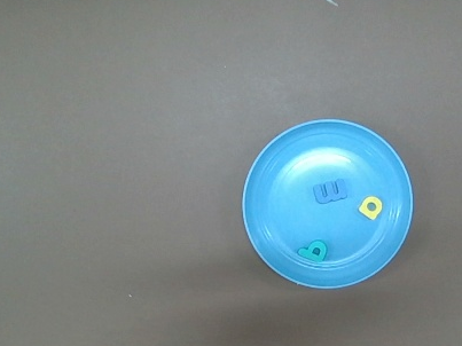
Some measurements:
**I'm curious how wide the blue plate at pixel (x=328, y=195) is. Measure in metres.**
approx. 0.197 metres

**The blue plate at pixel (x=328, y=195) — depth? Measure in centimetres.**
approx. 53.2 centimetres

